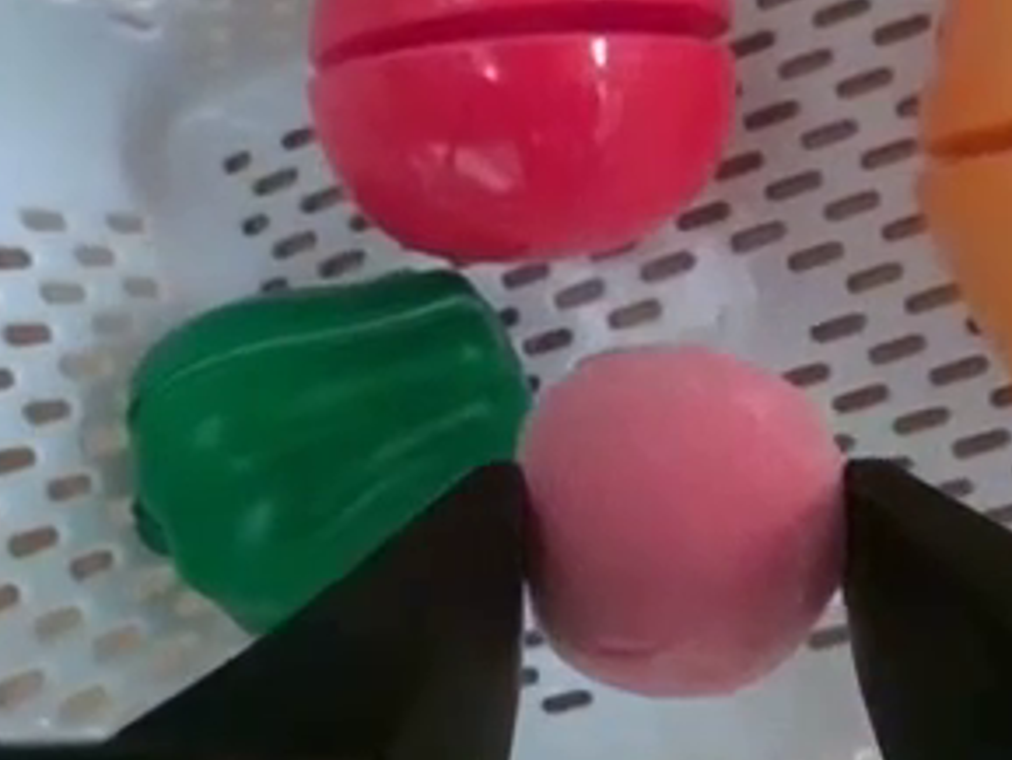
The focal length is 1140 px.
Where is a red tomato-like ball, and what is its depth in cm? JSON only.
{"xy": [523, 1], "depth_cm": 12.5}
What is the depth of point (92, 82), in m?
0.17
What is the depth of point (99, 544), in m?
0.16
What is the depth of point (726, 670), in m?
0.10
